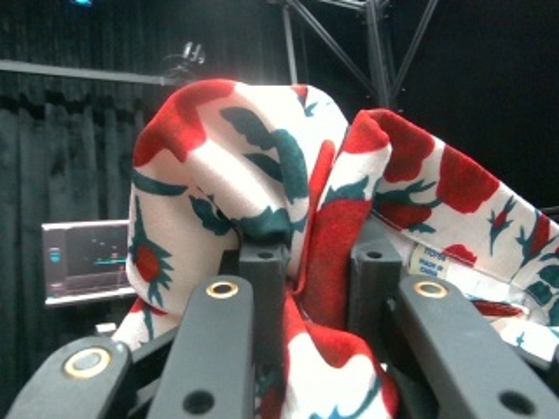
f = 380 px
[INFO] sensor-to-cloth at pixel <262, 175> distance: 0.092 meters
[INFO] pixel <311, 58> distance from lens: 1.630 meters
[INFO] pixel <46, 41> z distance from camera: 1.807 meters
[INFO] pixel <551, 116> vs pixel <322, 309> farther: pixel <551, 116>
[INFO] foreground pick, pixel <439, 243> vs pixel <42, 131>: pixel <439, 243>
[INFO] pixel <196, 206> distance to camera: 0.096 meters
